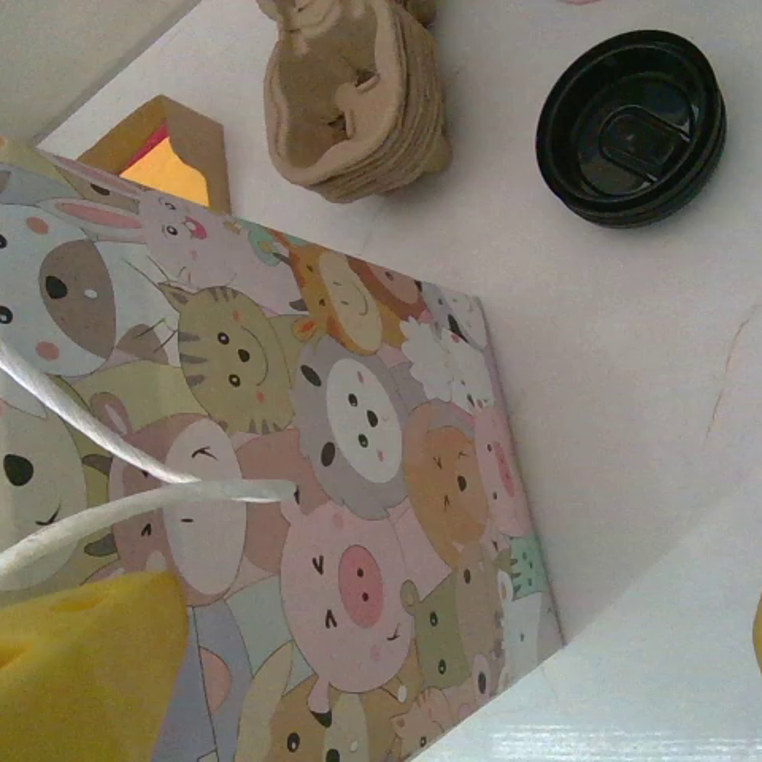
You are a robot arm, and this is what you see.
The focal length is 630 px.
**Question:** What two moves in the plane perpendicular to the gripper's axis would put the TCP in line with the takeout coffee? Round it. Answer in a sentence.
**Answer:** To aim the arm at the takeout coffee, jog it 8 cm to the right and 5 cm up.

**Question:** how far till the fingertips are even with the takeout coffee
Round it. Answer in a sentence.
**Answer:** The axial distance from the jaws to the takeout coffee is 27 cm.

